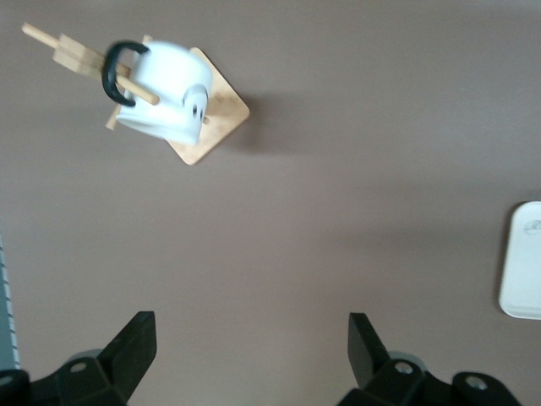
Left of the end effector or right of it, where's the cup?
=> left
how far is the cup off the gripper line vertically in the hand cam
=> up 18.6 cm
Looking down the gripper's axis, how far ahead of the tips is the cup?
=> 18.6 cm
